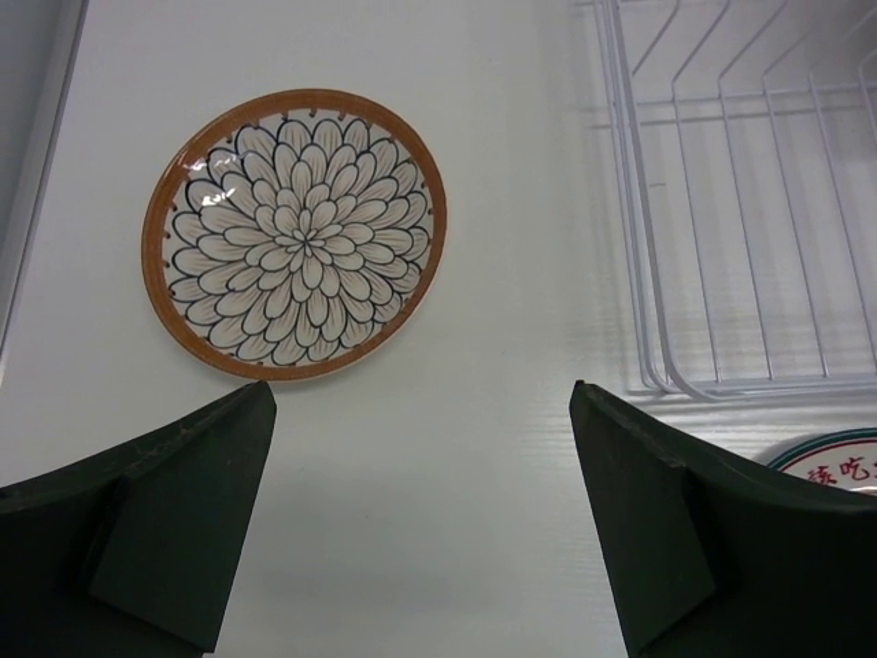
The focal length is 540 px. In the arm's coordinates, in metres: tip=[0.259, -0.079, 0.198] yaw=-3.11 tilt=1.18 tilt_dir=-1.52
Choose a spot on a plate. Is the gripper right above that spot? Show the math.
Plate: pixel (296, 222)
Spot straight below the gripper: (450, 452)
Offset right in the picture ≈ -0.104 m
Offset up in the picture ≈ 0.158 m
Picture right, in the arm's axes = (cos(yaw), sin(yaw)) = (cos(-3.11), sin(-3.11)) = (-1.000, -0.032)
Picture up, in the arm's axes = (-sin(yaw), cos(yaw)) = (0.032, -1.000)
Move = offset right × picture right + offset up × picture up = -0.104 × (-1.000, -0.032) + 0.158 × (0.032, -1.000) = (0.109, -0.155) m
New position = tip + move = (0.259, -0.079) + (0.109, -0.155) = (0.368, -0.234) m
Distance to move = √(0.109² + (-0.155)²) = 0.189 m
Lined up (within 0.02 m)? 0.189 ≥ 0.02, so no
